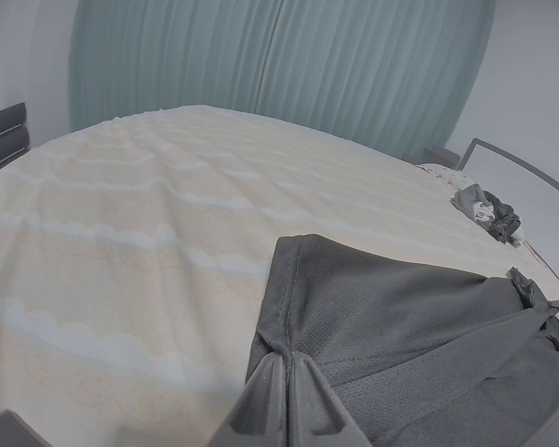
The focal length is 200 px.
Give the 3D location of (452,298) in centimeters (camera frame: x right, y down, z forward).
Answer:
(17.4, 6.9, 15.2)

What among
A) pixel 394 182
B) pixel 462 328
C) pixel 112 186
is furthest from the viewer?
pixel 394 182

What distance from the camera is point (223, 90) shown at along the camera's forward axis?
135.6 cm

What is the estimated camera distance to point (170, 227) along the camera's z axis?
140mm

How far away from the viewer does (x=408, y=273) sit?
0.525 ft

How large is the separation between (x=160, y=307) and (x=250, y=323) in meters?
0.048

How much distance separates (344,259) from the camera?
15.4cm

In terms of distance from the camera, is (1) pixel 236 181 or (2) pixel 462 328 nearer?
(2) pixel 462 328

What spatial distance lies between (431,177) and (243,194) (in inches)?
53.13

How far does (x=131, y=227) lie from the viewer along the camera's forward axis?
0.133 m

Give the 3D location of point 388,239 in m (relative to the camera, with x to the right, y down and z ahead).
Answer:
(0.129, 0.016, 0.221)

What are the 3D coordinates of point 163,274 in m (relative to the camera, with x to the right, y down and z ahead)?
(-0.069, 0.028, 0.107)

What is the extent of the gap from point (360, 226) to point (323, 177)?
14.4cm

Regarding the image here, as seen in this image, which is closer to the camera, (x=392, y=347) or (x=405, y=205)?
(x=392, y=347)

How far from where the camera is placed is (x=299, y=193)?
255 millimetres

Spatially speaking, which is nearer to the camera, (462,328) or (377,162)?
(462,328)

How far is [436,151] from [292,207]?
2.130 meters

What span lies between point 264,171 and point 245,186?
6.7cm

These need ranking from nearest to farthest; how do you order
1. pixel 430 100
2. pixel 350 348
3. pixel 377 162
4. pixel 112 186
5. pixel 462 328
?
pixel 350 348 → pixel 462 328 → pixel 112 186 → pixel 377 162 → pixel 430 100

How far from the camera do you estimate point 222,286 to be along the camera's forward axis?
4.47 inches

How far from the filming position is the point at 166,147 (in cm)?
29.9

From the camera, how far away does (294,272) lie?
0.426 feet

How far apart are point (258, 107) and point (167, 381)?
167.1 cm
